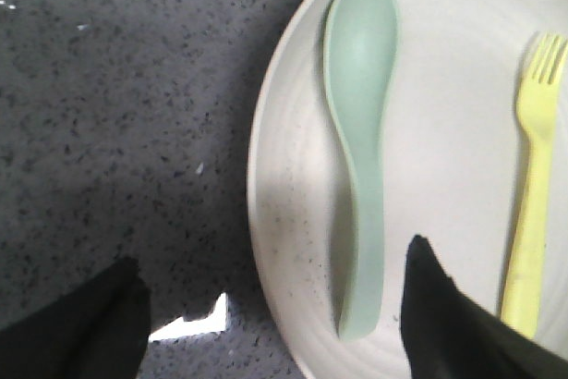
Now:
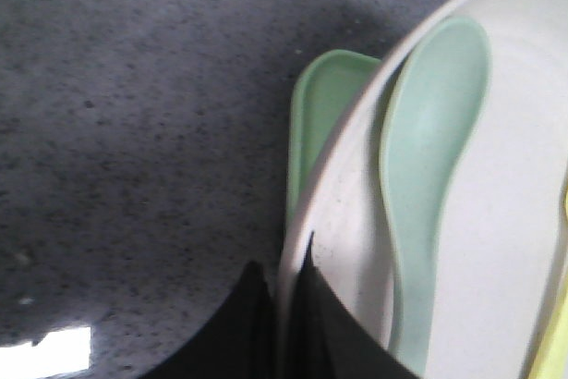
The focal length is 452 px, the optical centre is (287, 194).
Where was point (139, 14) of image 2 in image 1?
out of view
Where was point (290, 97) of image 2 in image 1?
out of view
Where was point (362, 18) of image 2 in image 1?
out of view
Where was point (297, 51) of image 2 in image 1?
out of view
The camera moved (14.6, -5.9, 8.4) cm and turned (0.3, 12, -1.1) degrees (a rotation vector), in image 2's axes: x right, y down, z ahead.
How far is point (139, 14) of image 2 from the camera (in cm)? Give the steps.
Match in image 1: out of view, so can't triangulate
Estimated depth ≈ 20.0 cm
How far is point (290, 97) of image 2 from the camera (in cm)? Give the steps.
Match in image 1: out of view, so can't triangulate
Estimated depth ≈ 24.5 cm
